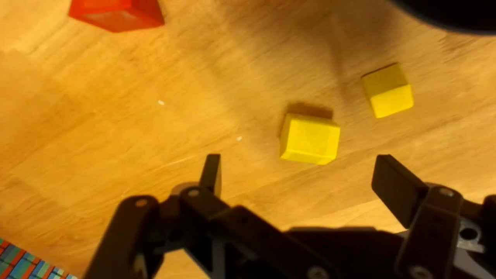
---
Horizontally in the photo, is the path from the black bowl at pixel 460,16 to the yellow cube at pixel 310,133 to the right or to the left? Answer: Left
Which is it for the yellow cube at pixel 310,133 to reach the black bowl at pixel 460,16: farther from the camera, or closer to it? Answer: Closer
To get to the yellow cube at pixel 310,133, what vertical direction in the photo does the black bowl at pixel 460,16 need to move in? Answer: Down
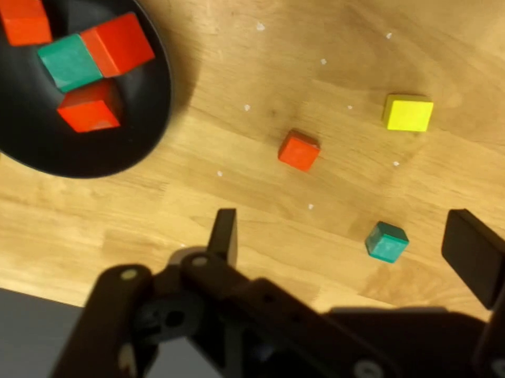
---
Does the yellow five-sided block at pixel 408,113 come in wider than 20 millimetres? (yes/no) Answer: Yes
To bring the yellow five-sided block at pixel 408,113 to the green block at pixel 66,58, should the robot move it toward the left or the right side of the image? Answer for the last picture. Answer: Left
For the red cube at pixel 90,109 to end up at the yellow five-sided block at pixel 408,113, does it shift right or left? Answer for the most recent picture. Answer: Right
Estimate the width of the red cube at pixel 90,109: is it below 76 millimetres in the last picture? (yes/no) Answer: Yes
